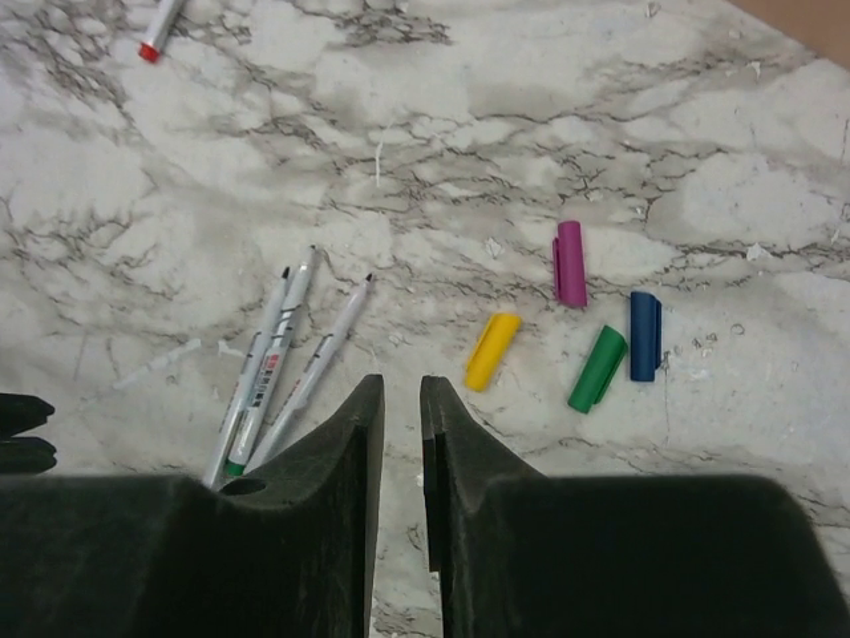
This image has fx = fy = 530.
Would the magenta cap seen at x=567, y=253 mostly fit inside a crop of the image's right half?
yes

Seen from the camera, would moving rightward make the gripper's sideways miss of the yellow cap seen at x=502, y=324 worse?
no

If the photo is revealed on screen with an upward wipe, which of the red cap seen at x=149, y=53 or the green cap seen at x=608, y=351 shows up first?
the green cap

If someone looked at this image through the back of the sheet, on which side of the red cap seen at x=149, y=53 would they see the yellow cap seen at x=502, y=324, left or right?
left

